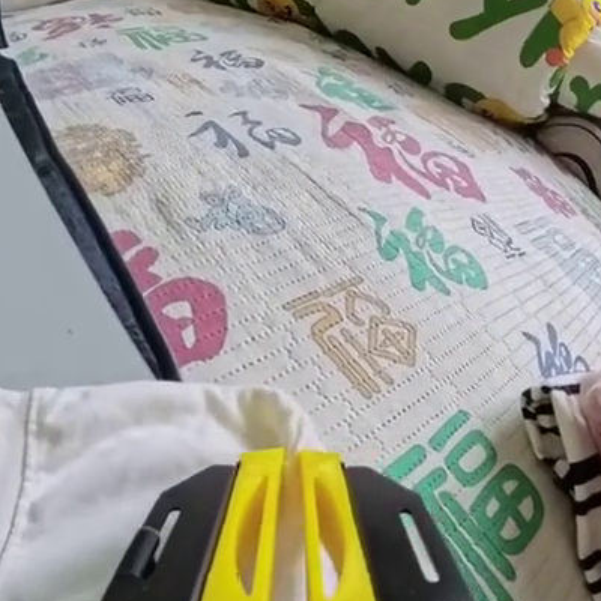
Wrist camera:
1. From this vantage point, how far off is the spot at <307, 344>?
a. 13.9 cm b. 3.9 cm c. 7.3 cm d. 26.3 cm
d
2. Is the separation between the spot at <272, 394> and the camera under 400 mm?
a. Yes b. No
a
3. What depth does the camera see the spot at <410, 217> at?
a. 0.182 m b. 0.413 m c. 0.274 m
b
